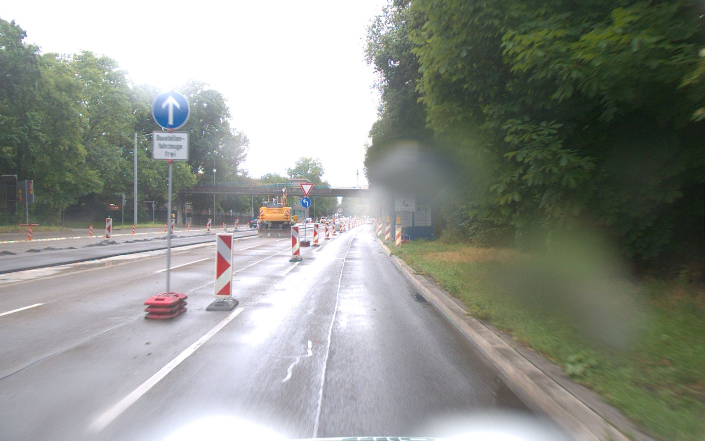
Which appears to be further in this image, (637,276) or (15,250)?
(15,250)

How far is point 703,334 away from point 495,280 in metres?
5.22

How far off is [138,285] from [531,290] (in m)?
8.89

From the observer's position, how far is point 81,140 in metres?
51.5

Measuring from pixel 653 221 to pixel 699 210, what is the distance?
1009mm

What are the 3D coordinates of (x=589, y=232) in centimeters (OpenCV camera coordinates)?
(408, 26, 1046)

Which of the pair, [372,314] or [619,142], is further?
[619,142]

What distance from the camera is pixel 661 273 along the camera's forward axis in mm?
10728

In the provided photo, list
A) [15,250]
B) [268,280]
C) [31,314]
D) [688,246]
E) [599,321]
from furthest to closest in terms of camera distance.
[15,250], [268,280], [688,246], [31,314], [599,321]

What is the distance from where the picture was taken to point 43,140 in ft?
148

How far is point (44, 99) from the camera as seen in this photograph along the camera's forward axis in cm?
4746

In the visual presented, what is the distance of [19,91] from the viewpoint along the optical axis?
43.6 m

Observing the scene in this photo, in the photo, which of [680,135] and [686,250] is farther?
[686,250]

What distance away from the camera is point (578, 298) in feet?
28.6

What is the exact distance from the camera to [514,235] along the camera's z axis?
23.8 metres

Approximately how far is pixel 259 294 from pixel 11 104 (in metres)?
44.4

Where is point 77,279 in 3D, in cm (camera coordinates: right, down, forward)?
(-677, 144, 1431)

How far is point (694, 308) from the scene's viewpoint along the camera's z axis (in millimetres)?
7994

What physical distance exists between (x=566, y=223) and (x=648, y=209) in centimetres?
152

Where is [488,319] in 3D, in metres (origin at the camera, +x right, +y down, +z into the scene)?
(1.88, 1.41, 8.55)

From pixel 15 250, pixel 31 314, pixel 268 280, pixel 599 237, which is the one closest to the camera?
pixel 31 314

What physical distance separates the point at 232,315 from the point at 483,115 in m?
6.05

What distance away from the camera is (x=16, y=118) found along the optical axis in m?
52.4
